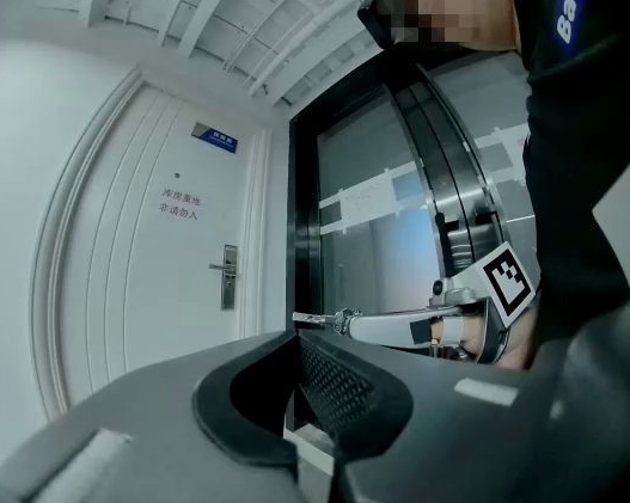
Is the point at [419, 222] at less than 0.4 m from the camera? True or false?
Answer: false
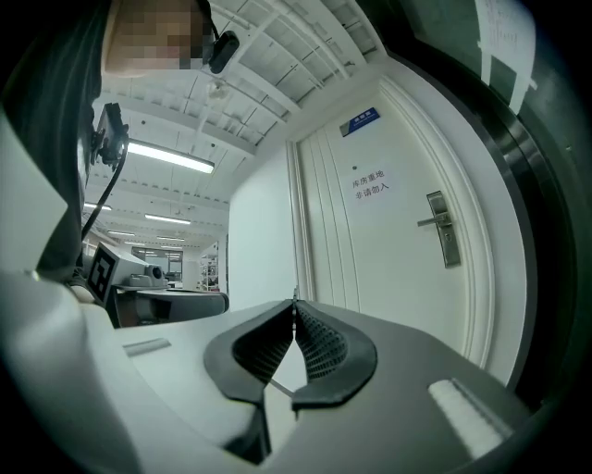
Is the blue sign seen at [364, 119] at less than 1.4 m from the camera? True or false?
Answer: true
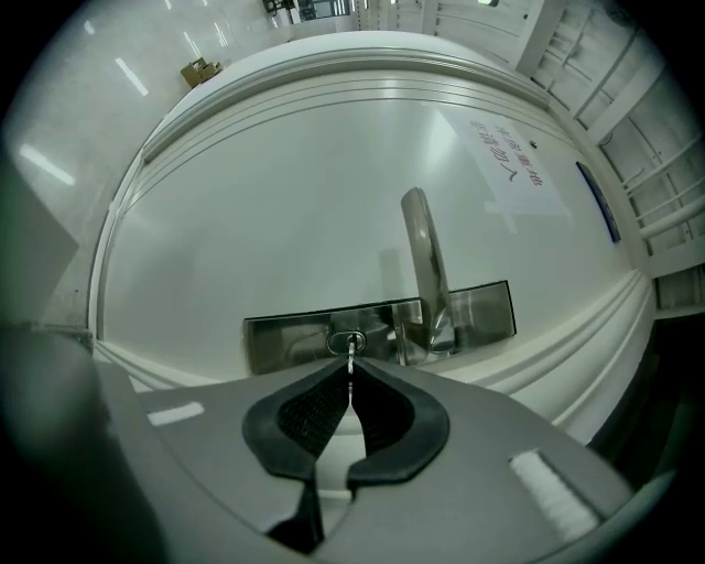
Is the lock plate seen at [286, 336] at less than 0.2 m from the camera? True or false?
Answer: true
